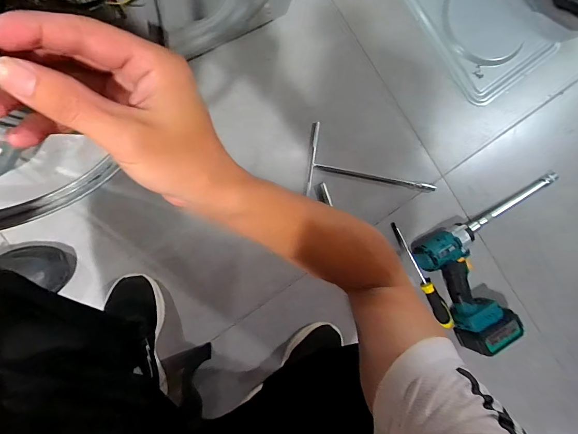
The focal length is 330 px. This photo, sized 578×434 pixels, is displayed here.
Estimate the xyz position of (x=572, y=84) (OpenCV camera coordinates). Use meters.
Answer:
(0.674, -0.315, 0.790)

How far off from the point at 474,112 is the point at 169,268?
738mm

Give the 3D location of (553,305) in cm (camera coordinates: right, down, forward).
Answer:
(57.7, 19.4, 72.5)

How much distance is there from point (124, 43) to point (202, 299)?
56.1cm

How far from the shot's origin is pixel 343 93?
27.08 inches

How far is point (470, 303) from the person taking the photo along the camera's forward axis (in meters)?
0.672

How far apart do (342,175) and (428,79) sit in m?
0.341

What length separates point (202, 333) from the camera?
64.7 centimetres

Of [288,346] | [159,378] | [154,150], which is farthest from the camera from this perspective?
[288,346]

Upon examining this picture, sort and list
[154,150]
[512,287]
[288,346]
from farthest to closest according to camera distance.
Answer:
1. [512,287]
2. [288,346]
3. [154,150]

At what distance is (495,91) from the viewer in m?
0.766

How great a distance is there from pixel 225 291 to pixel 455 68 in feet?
2.338

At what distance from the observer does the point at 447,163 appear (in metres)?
0.771

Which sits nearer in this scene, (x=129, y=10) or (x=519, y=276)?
(x=129, y=10)

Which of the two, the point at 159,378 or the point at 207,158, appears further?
the point at 159,378

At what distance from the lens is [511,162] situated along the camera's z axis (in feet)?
2.557

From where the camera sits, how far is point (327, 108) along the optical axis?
69.0cm

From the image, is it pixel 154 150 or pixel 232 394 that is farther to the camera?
pixel 232 394

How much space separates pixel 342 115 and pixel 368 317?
1.617 ft

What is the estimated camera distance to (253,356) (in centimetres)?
64.6

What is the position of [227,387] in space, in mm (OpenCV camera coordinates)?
(-117, 325, 634)

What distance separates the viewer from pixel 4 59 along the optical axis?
14.2 cm

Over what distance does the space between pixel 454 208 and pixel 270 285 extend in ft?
1.419
